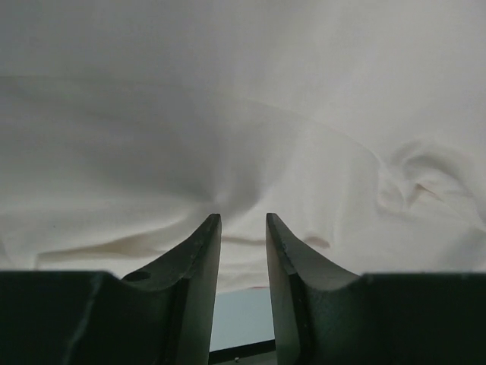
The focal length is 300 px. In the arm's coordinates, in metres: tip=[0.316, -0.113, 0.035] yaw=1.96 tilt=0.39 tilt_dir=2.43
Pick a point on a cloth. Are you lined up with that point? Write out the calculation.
Cloth: at (154, 115)
Where the gripper would land: (236, 205)
Gap right in the picture ≈ -0.031 m
Gap up in the picture ≈ 0.058 m
Picture right, in the arm's axes = (cos(yaw), sin(yaw)) = (cos(1.96), sin(1.96)) = (-0.379, 0.925)
Picture up, in the arm's axes = (-sin(yaw), cos(yaw)) = (-0.925, -0.379)
Move = gap right * picture right + gap up * picture up = -0.031 * (-0.379, 0.925) + 0.058 * (-0.925, -0.379) = (-0.042, -0.051) m
Goal = tip + move = (0.316, -0.113) + (-0.042, -0.051) = (0.274, -0.164) m
Length of the move = sqrt((-0.042)^2 + (-0.051)^2) = 0.066 m
Lined up (within 0.02 m)? 0.066 >= 0.02, so no
